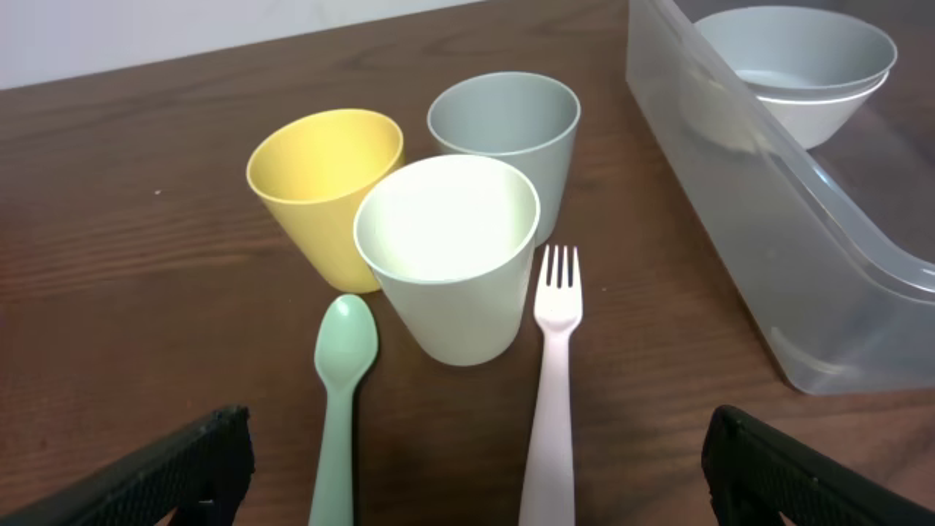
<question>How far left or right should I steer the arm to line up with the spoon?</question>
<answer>0.065 metres left</answer>
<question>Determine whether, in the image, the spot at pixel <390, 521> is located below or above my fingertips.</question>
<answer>below</answer>
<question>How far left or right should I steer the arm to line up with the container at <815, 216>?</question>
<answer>0.122 metres right</answer>
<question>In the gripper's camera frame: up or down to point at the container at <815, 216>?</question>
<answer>up</answer>
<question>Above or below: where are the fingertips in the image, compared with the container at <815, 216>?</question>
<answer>below</answer>
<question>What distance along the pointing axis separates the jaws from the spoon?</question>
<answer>~0.133 metres</answer>
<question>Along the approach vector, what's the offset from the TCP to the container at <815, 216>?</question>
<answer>~0.085 metres</answer>
